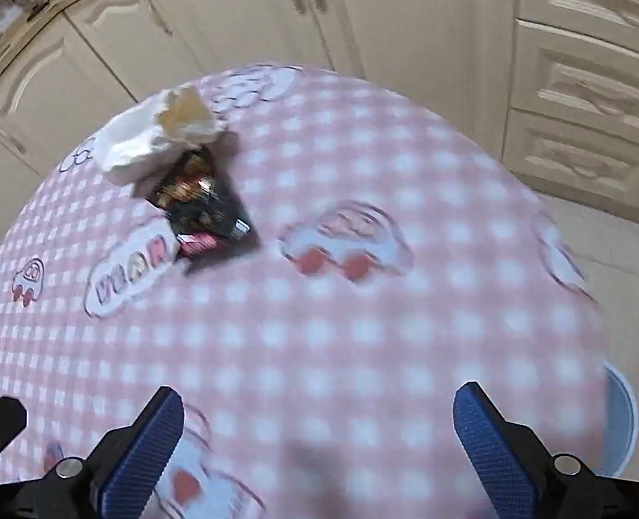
Measure the straight-line distance from the white wad seen at column 159, row 137 to the black wrapper seen at column 205, row 208. In centimeters, please. Roughly is fine.
=> ~5 cm
Measure the straight-line distance from the blue trash bin seen at column 620, row 424 to the point at column 113, row 226. In centimeters, please. Roughly is fine.
=> ~79 cm
Measure the straight-line distance from the point at column 401, row 417 to the point at column 524, row 396. In centimeters, please. Roughly is fine.
=> ~6 cm
Measure the straight-line distance from the point at column 238, row 36 to the point at column 188, row 278. In centimeters, please. Roughly is fine.
=> ~81 cm
